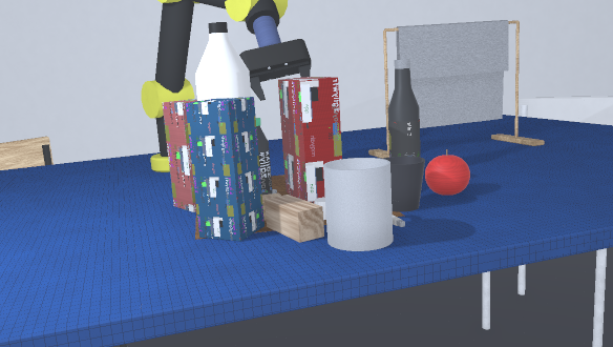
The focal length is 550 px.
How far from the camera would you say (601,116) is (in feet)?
6.937

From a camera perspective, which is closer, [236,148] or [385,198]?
[385,198]

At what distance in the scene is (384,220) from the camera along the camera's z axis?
2.318ft

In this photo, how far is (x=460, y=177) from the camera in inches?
36.10

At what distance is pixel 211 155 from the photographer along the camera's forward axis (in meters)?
0.758

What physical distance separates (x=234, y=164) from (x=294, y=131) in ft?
0.686

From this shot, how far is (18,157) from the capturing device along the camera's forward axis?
6.530ft

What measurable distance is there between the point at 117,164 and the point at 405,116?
0.848 metres

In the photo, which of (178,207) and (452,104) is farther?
(452,104)

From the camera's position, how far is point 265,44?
1.072 metres

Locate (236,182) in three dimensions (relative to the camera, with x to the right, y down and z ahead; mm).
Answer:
(-97, 12, 754)

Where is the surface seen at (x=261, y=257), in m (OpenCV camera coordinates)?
(-0.058, 0.107, 0.702)

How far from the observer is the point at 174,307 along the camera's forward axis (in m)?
0.567

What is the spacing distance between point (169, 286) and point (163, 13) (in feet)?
2.641

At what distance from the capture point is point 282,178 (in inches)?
46.31

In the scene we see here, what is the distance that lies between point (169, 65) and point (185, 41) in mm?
68

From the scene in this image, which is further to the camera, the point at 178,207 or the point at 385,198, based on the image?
the point at 178,207

